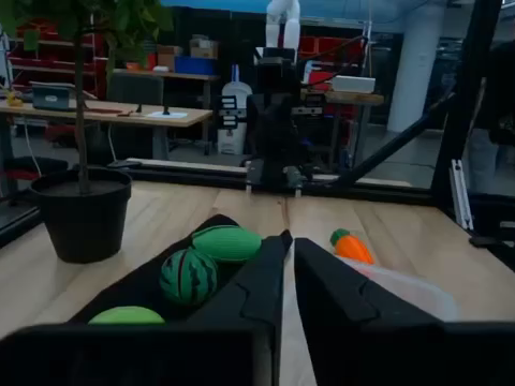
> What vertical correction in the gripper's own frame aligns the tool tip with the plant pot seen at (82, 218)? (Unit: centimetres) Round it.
down 12
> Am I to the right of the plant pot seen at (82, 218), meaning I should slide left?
Yes
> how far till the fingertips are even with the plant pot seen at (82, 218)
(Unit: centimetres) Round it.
30
